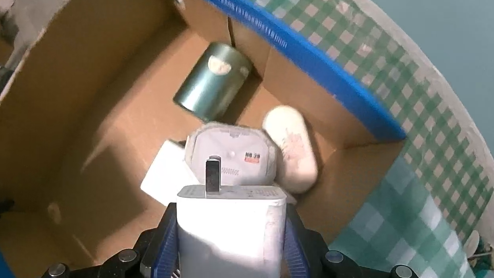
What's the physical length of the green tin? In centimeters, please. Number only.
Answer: 6.0
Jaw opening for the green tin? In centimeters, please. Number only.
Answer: 4.1
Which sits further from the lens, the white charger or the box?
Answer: box
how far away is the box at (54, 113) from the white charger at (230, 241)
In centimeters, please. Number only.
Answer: 20.3
